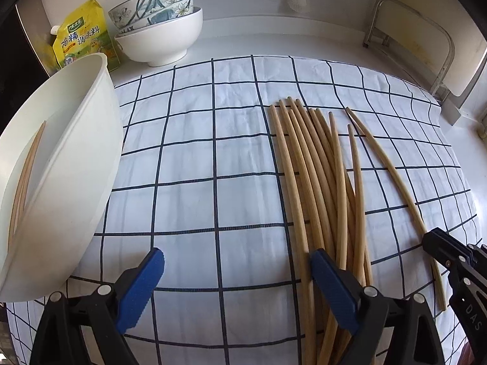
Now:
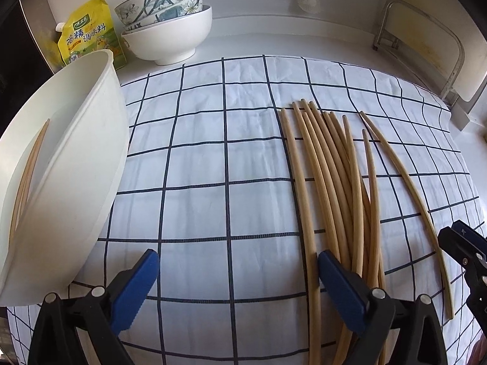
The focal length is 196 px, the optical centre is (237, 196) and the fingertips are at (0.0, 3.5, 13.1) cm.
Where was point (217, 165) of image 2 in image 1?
[206, 162]
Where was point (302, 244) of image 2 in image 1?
[287, 234]
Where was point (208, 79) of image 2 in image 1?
[198, 80]
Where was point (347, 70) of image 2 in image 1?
[334, 68]
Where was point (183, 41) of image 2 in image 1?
[175, 43]
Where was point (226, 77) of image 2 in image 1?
[216, 77]
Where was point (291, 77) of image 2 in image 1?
[278, 76]
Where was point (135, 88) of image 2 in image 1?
[128, 89]
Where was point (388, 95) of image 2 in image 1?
[376, 91]
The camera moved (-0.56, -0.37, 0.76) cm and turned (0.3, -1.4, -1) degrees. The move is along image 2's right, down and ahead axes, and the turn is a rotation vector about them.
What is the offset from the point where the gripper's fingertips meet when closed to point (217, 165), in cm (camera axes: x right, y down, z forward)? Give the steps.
Same point in image 1: (206, 162)
Lens distortion: small
Without the rotation = (206, 162) rotated by (-0.3, 1.4, 1) degrees = (212, 163)
Shift in x = 212 − 217 = -5 px, too small to triangulate
Depth by eye ≈ 14.4 cm
Right of the camera = (x − centre x) × depth ÷ focal length = (217 − 237) × 14.4 ÷ 196 = -1.5 cm
Down from the camera = (y − centre y) × depth ÷ focal length = (165 − 196) × 14.4 ÷ 196 = -2.3 cm
Offset = (right, down, depth) − fingertips = (-1.5, -2.3, 14.4) − (0.0, 3.5, 13.1) = (-1.5, -5.8, 1.3) cm
Between the fingers? no
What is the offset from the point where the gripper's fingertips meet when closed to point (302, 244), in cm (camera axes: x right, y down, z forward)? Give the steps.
Same point in image 1: (287, 234)
Lens distortion: too large to triangulate
Depth by eye ≈ 11.7 cm
Right of the camera ≈ 4.1 cm
Down from the camera ≈ 3.0 cm
Offset = (right, down, depth) − fingertips = (4.1, 3.0, 11.7) − (0.0, 3.5, 13.1) = (4.1, -0.5, -1.4) cm
Between the fingers? maybe
